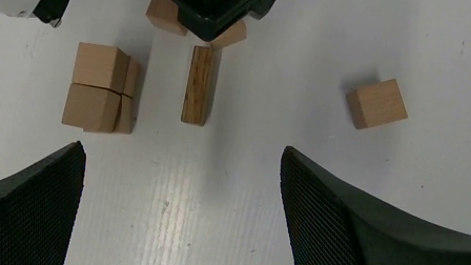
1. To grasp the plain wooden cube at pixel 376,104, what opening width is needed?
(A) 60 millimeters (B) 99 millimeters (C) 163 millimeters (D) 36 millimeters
D
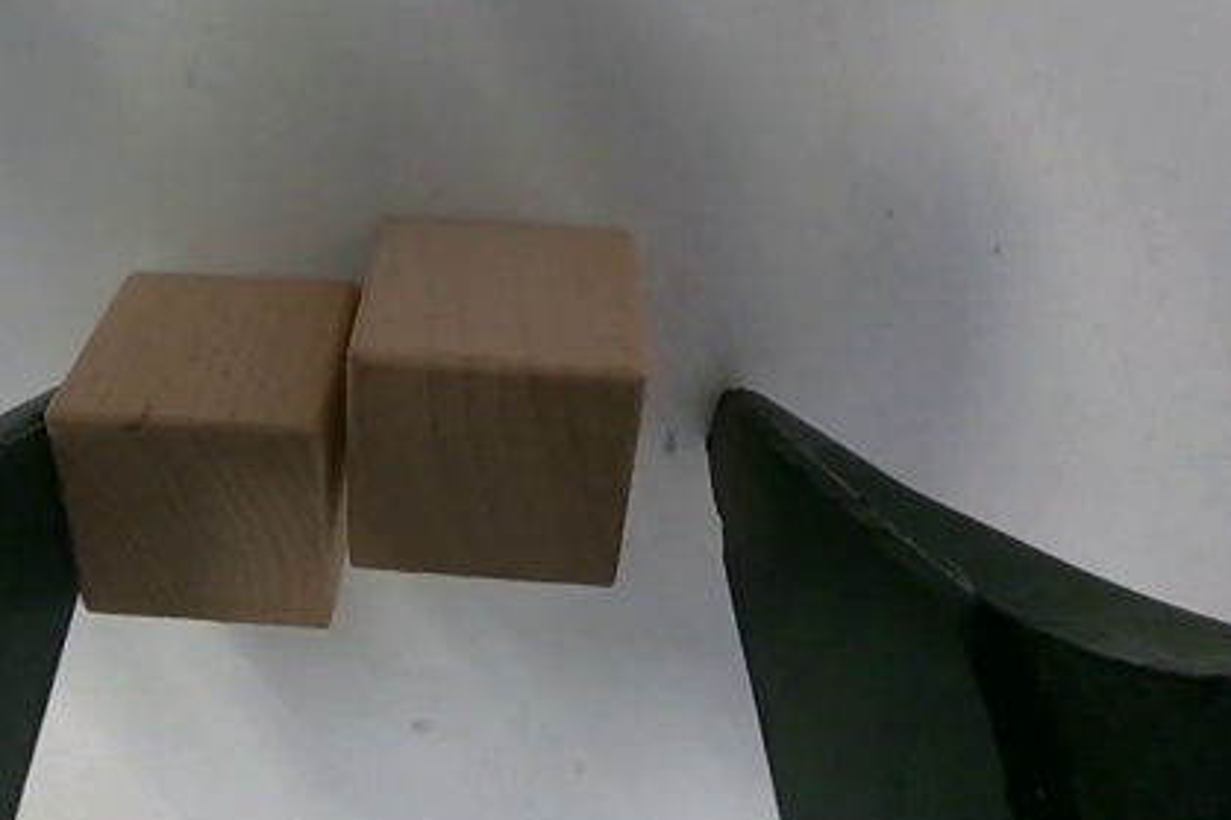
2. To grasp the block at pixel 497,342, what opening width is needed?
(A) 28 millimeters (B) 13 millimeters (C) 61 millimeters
A
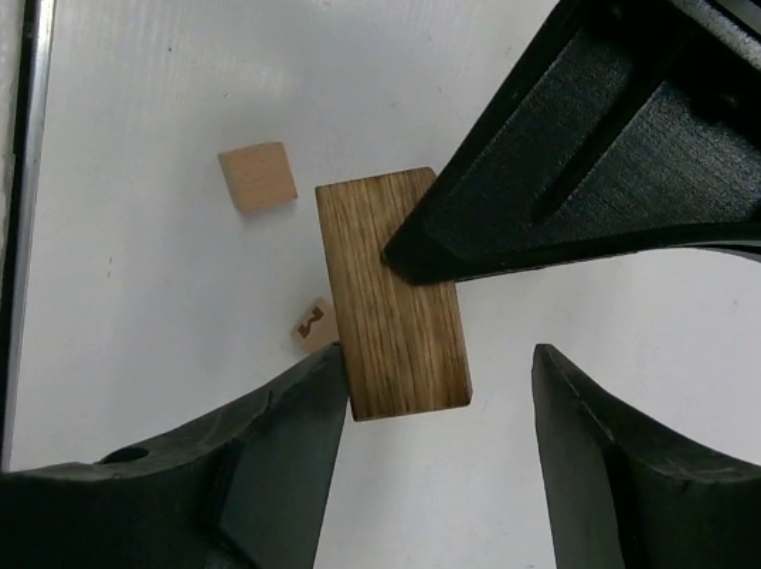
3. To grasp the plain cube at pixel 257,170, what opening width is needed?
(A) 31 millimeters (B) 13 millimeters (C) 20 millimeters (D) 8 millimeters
A
